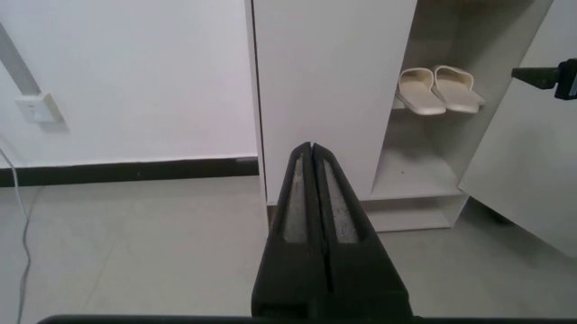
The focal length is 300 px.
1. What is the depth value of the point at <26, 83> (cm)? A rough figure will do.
66 cm.
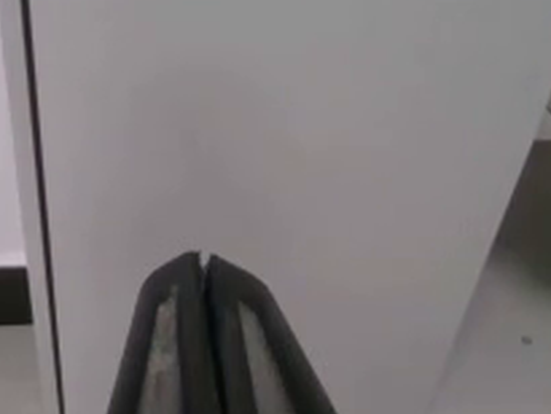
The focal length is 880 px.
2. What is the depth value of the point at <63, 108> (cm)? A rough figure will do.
35 cm.
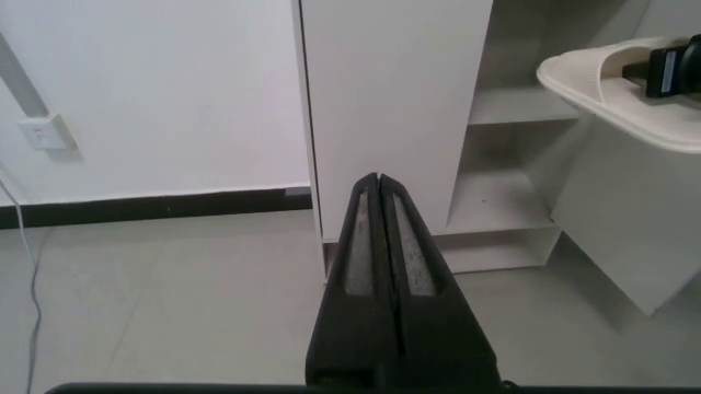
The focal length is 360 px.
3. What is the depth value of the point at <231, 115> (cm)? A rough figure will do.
73 cm.
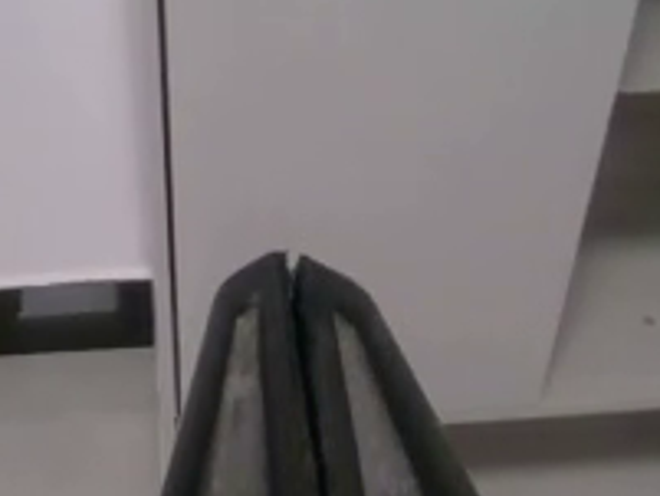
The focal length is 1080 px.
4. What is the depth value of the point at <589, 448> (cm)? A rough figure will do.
81 cm.
